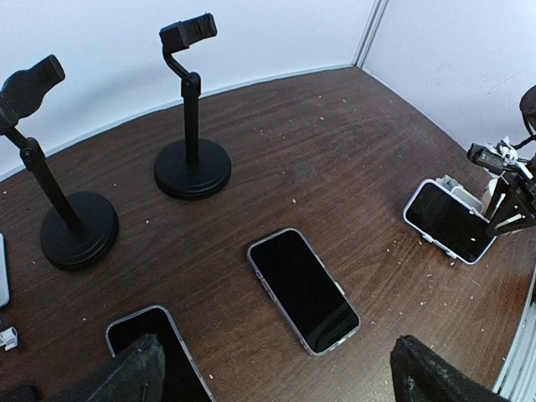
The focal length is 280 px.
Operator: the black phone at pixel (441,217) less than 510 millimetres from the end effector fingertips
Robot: yep
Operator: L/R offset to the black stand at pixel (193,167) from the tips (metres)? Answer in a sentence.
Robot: Compared with the fingertips, the black stand at pixel (193,167) sits off to the side by 0.118 metres left.
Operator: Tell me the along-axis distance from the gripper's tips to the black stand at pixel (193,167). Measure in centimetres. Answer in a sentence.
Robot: The approach-axis offset between the TCP and the black stand at pixel (193,167) is 30.2 centimetres.
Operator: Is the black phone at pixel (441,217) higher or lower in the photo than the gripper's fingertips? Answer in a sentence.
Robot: The black phone at pixel (441,217) is higher in the photo.
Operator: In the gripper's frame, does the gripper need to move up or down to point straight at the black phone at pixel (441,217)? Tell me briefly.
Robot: Move the gripper down.
